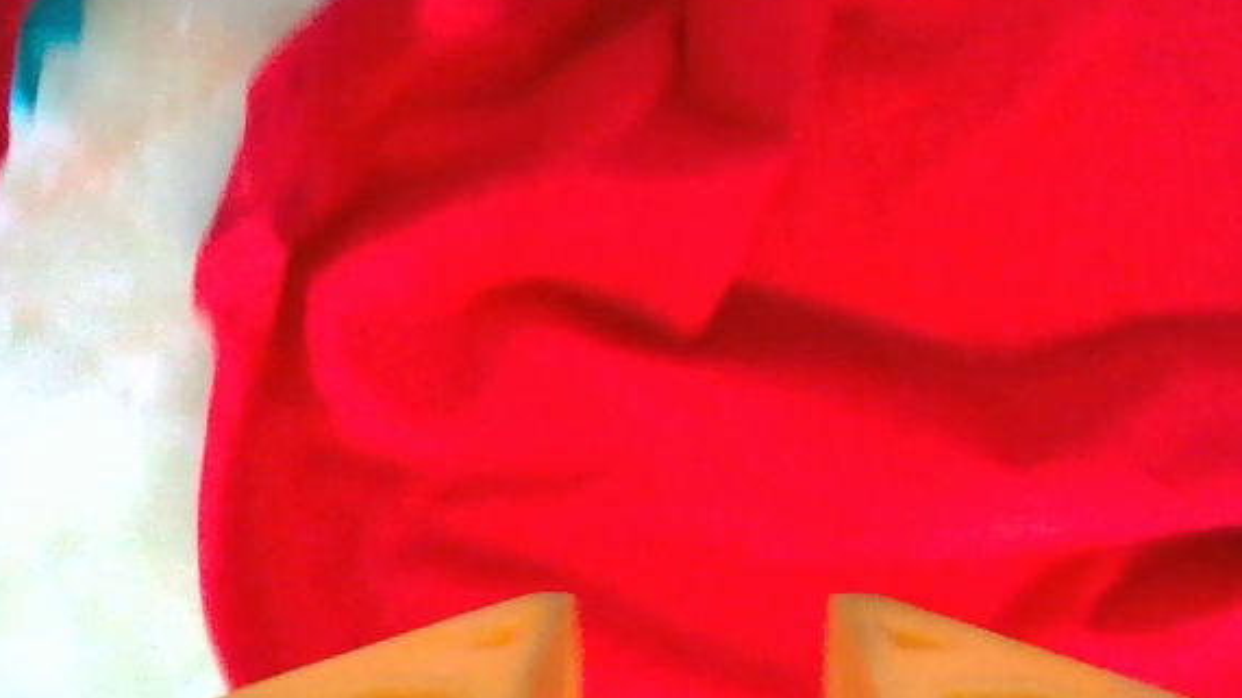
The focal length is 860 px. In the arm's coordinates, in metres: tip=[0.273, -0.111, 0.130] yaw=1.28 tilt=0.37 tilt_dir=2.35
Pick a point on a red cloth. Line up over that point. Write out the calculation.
Red cloth: at (1001, 338)
Spot straight below the gripper: (620, 367)
Gap right in the picture: about 0.098 m
Gap up in the picture: about 0.002 m
Picture right, in the arm's axes = (cos(yaw), sin(yaw)) = (cos(1.28), sin(1.28)) = (0.287, 0.958)
Picture up, in the arm's axes = (-sin(yaw), cos(yaw)) = (-0.958, 0.287)
Move = gap right * picture right + gap up * picture up = 0.098 * (0.287, 0.958) + 0.002 * (-0.958, 0.287) = (0.026, 0.094) m
New position = tip + move = (0.273, -0.111) + (0.026, 0.094) = (0.299, -0.017) m
Length of the move = sqrt(0.026^2 + 0.094^2) = 0.098 m
Lined up before moving (within 0.02 m)? 0.098 >= 0.02, so no
